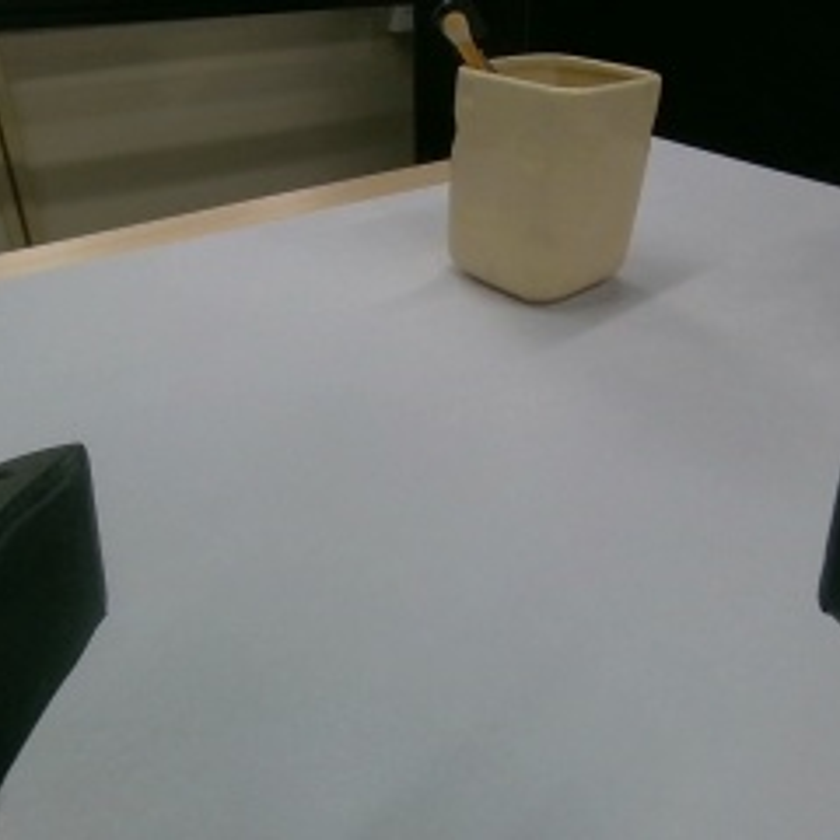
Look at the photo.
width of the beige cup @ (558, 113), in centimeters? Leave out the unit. 9.9
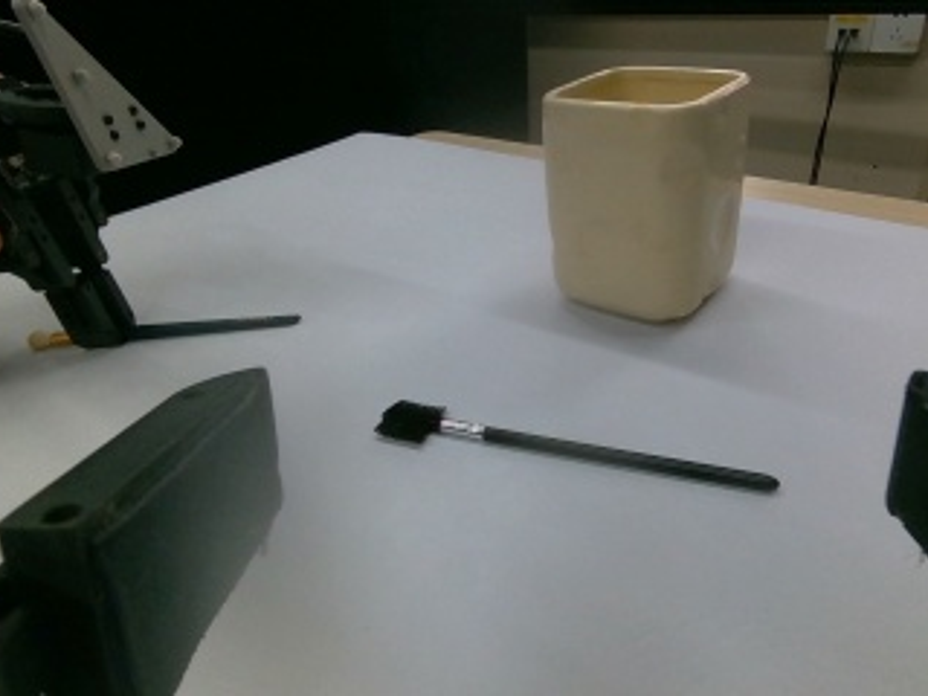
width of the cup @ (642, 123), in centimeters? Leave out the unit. 9.6
